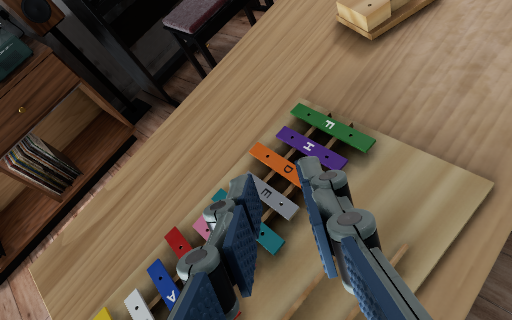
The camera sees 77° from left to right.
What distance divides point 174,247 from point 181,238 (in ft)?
0.050

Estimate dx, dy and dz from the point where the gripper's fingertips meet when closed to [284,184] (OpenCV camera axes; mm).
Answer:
(29, 14, 291)

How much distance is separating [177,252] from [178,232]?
0.030 metres

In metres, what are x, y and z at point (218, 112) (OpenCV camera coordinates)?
(-0.072, -0.091, 0.616)

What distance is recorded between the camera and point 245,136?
55.3cm

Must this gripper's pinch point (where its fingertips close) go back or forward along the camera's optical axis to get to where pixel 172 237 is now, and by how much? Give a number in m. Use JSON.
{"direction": "forward", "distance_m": 0.294}

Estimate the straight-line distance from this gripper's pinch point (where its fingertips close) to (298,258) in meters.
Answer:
0.248

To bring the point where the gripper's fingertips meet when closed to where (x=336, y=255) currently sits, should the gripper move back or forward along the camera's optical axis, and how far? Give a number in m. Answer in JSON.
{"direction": "back", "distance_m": 0.060}

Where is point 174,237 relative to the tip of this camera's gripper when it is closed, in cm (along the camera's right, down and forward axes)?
(-12.9, 9.0, 29.3)

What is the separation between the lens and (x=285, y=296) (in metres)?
0.374

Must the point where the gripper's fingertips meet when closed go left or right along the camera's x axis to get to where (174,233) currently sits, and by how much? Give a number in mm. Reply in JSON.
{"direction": "left", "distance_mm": 130}

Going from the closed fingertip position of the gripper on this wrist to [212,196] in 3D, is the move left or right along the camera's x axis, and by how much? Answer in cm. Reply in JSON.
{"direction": "left", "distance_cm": 7.9}

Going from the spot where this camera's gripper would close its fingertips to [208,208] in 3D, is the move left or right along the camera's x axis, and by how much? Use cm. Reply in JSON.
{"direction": "left", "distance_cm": 3.5}

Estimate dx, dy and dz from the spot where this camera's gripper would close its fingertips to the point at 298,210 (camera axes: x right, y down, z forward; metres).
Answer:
(0.043, 0.044, 0.245)

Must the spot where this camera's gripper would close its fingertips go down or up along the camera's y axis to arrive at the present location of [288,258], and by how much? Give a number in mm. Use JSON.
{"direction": "down", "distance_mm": 100}

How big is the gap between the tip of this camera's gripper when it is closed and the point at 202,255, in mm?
64

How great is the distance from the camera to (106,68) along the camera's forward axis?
7.219 ft

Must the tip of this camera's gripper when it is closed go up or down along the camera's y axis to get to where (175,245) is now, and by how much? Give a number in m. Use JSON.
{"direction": "down", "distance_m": 0.099}

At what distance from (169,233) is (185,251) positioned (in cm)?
4.4

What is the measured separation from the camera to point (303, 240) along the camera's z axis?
40.3 cm
